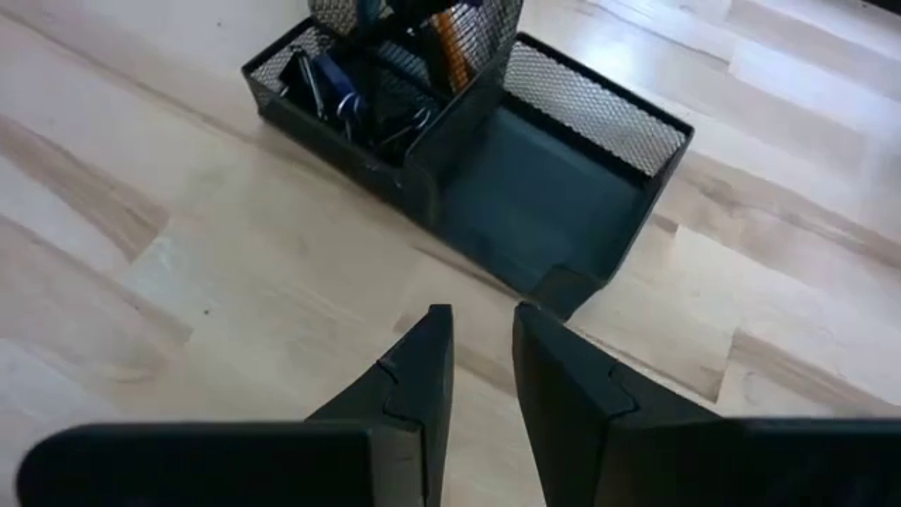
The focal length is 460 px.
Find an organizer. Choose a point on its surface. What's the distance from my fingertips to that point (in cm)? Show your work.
Where the fingertips would meet: at (492, 331), depth ≈ 10.9 cm
Organizer: at (530, 176), depth ≈ 26.2 cm
Ahead = object depth - fingertip depth = 26.2 - 10.9 = 15.3 cm
Right of the fingertips ≈ 3.6 cm
Down from the fingertips ≈ -6.2 cm
Straight-line distance = sqrt(ahead^2 + right^2 + down^2) = sqrt(15.3^2 + 3.6^2 + (-6.2)^2) = 16.9 cm
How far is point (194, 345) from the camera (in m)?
0.21
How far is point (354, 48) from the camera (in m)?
0.25
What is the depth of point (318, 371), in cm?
21.1
